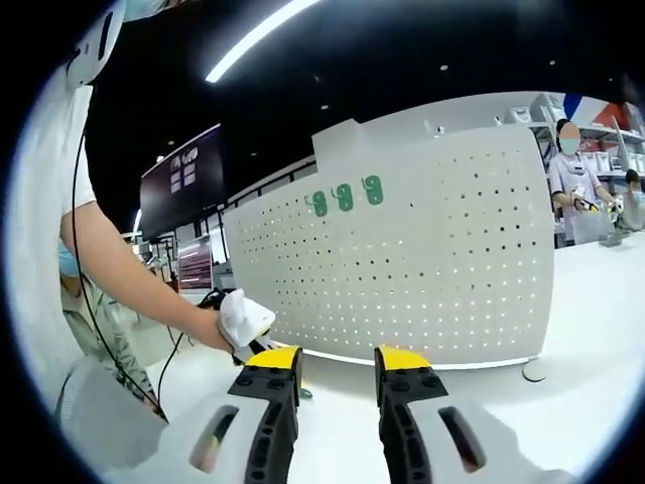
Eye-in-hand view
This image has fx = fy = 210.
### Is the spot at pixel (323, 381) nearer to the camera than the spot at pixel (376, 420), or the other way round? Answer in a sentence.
Between the spot at pixel (376, 420) and the spot at pixel (323, 381), the lens is nearest to the spot at pixel (376, 420).

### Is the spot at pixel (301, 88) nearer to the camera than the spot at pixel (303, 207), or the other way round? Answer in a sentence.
Between the spot at pixel (303, 207) and the spot at pixel (301, 88), the lens is nearest to the spot at pixel (303, 207).

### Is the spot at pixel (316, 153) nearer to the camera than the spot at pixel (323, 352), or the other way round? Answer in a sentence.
Between the spot at pixel (323, 352) and the spot at pixel (316, 153), the lens is nearest to the spot at pixel (323, 352).

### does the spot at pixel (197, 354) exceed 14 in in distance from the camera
Yes.

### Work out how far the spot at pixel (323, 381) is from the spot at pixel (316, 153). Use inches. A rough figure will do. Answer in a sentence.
The straight-line distance between the spot at pixel (323, 381) and the spot at pixel (316, 153) is 125 in.

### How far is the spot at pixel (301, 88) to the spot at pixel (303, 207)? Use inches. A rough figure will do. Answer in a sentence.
Measured in 3D, the distance from the spot at pixel (301, 88) to the spot at pixel (303, 207) is 95 in.

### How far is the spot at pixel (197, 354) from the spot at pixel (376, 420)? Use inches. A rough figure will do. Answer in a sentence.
The actual distance between the spot at pixel (197, 354) and the spot at pixel (376, 420) is close to 20 in.

